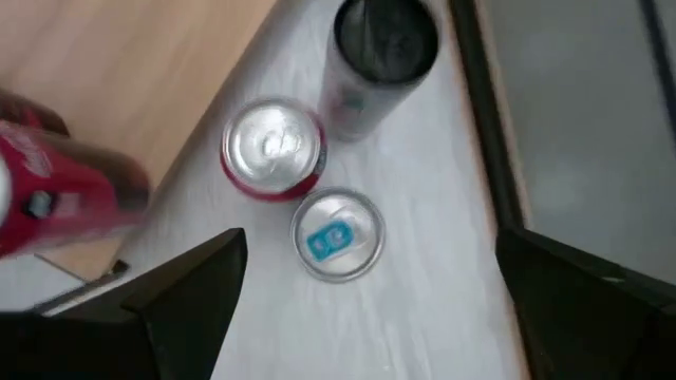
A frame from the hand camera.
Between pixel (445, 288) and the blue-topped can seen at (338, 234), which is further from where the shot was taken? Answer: It would be pixel (445, 288).
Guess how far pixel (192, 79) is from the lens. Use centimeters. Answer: I'd say 27.1 cm.
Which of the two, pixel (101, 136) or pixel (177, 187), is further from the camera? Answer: Pixel (177, 187) is further away.
